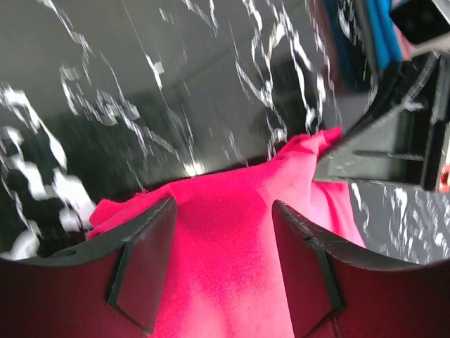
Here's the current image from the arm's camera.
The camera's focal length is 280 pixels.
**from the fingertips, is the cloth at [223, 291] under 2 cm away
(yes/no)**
no

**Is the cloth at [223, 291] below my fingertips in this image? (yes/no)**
yes

